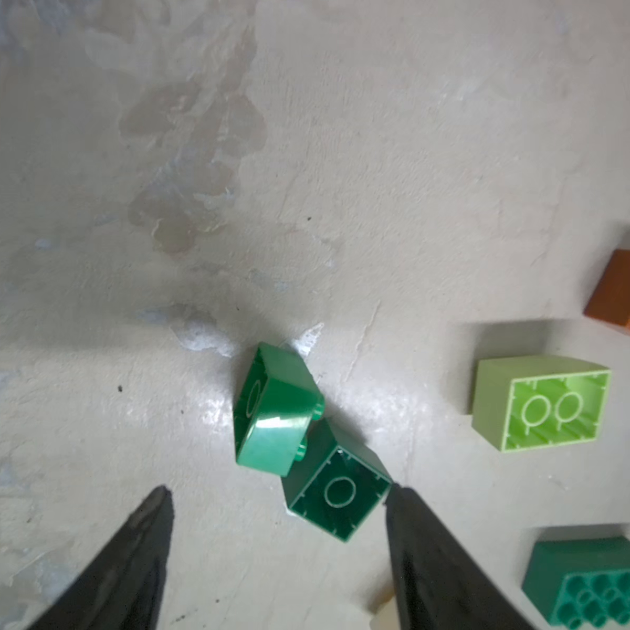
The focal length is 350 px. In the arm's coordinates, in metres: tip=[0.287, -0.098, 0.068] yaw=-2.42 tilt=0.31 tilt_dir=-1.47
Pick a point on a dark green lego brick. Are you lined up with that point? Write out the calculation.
Dark green lego brick: at (595, 583)
Where the gripper would land: (275, 455)
Gap right in the image ≈ 0.168 m
Gap up in the image ≈ -0.101 m
Image right, in the arm's axes = (cos(yaw), sin(yaw)) = (cos(-2.42), sin(-2.42)) = (-0.751, -0.661)
Image up, in the arm's axes = (-sin(yaw), cos(yaw)) = (0.661, -0.751)
Move = gap right × image right + gap up × image up = 0.168 × (-0.751, -0.661) + (-0.101) × (0.661, -0.751) = (-0.193, -0.035) m
Goal = tip + move = (0.287, -0.098) + (-0.193, -0.035) = (0.094, -0.133) m
Distance to move = √((-0.193)² + (-0.035)²) = 0.196 m
Lined up (within 0.02 m)? 0.196 ≥ 0.02, so no
